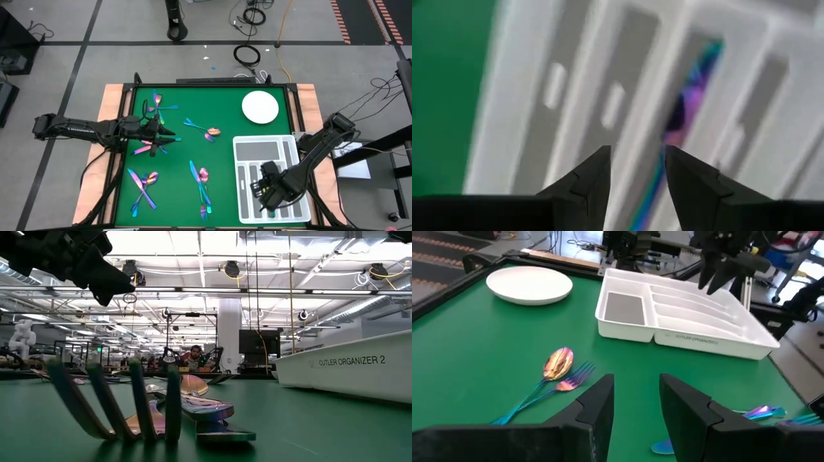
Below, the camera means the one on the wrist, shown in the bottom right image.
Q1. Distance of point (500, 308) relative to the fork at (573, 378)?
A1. 10.4 in.

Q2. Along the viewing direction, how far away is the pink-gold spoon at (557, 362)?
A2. 13.1 in.

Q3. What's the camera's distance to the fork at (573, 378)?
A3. 13.3 in.

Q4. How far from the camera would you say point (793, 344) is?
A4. 102.0 in.

